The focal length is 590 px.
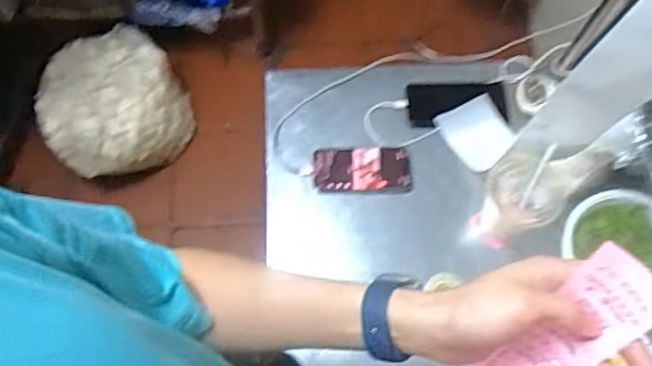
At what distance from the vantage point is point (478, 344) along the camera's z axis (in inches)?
14.74

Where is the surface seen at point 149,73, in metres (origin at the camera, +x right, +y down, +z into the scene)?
(-0.462, -0.288, 1.537)

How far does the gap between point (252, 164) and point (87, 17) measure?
0.614 meters

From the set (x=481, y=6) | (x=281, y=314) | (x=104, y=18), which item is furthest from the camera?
(x=481, y=6)

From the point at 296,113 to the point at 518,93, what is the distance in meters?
0.338

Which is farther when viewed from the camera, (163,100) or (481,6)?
(481,6)

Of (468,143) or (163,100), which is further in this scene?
(163,100)

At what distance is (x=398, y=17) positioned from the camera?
6.600 feet

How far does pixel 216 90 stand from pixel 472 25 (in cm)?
86.9

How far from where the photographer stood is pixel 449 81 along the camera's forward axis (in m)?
0.926

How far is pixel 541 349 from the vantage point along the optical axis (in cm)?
40.1

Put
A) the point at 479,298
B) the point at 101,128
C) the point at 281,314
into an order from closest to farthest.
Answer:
1. the point at 479,298
2. the point at 281,314
3. the point at 101,128

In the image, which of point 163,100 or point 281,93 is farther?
point 163,100

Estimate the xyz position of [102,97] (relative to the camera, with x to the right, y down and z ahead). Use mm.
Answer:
(-574, -219, 1509)

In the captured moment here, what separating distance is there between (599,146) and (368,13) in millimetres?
1373

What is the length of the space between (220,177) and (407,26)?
83.9 centimetres

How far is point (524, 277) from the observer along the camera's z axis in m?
0.374

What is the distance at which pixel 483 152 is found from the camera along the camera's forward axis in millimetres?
904

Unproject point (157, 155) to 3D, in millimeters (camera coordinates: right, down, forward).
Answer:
(-482, -77, 1675)

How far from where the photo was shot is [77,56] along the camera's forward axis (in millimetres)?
1557

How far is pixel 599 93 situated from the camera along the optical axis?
636 millimetres

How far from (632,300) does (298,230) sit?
53.4 centimetres

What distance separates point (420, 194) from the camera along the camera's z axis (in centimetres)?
86.4
